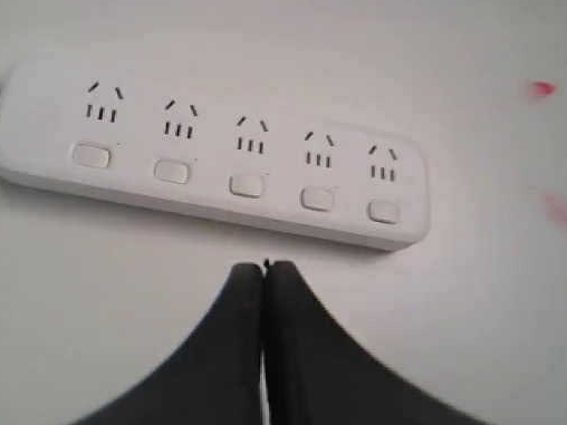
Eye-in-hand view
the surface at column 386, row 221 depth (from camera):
12.3 inches.
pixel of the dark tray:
Not in view.
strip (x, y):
column 209, row 152
